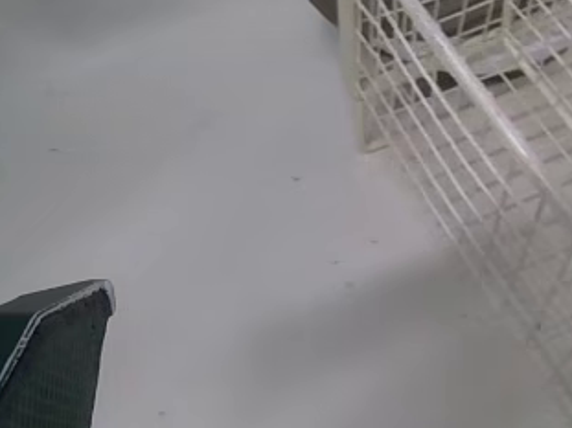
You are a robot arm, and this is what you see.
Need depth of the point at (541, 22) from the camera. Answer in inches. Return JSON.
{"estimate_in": 11}
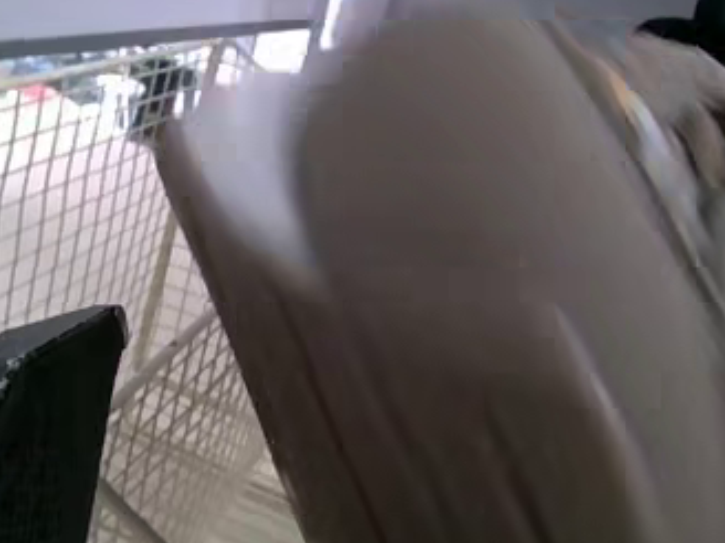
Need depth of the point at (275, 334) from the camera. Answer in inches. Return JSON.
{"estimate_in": 3}
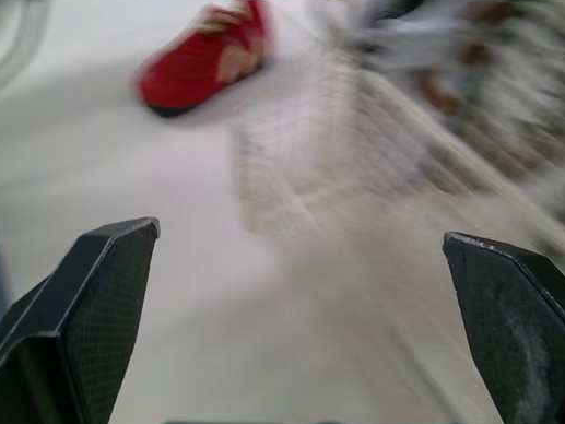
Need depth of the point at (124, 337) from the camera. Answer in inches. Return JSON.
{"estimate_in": 3}
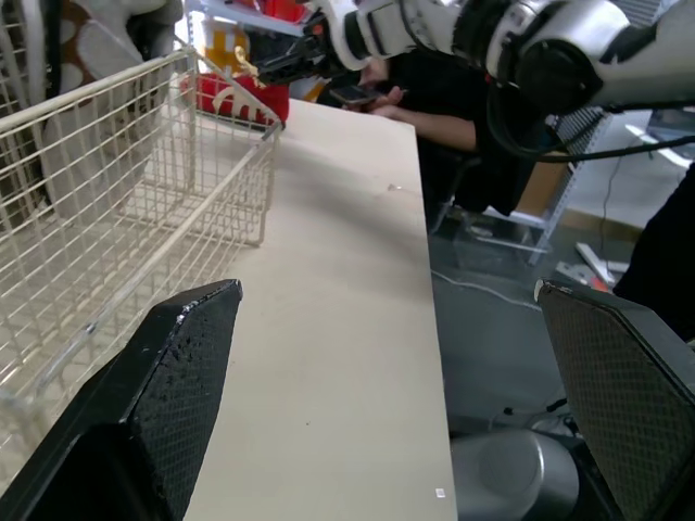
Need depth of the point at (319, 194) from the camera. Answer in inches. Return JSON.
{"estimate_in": 17}
